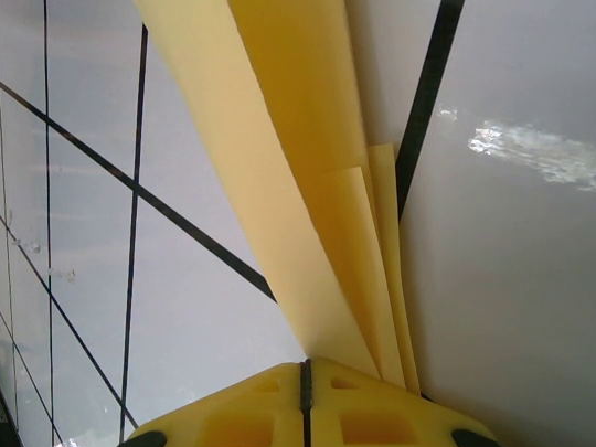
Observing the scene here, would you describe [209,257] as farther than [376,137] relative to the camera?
Yes

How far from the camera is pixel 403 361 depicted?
0.080 meters

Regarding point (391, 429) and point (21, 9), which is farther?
point (21, 9)

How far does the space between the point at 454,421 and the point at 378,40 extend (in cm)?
6.3

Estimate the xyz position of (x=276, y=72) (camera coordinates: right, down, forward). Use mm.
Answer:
(-4, -30, 87)

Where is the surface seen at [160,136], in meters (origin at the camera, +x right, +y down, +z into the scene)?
(-0.042, -0.027, 0.135)

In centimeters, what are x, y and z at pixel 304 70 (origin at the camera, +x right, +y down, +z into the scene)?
(0.1, -3.0, 8.5)

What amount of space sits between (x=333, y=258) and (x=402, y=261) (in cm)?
1.5

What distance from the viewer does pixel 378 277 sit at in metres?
0.080

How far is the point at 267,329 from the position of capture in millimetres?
109

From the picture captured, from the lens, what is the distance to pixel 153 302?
153 mm

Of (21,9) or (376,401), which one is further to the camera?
(21,9)

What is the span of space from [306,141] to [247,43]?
0.080 feet

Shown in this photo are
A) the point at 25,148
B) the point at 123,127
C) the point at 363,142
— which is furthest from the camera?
the point at 25,148

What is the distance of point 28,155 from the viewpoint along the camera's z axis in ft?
0.814

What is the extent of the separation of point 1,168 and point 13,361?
0.167 metres

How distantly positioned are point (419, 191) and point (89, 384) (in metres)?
0.211

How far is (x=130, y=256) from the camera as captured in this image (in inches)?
6.40

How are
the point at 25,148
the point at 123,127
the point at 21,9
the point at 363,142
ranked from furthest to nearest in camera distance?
the point at 25,148 > the point at 21,9 > the point at 123,127 > the point at 363,142

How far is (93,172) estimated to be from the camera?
17.9 cm

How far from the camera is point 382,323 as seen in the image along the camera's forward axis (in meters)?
0.082

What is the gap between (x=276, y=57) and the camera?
0.087m
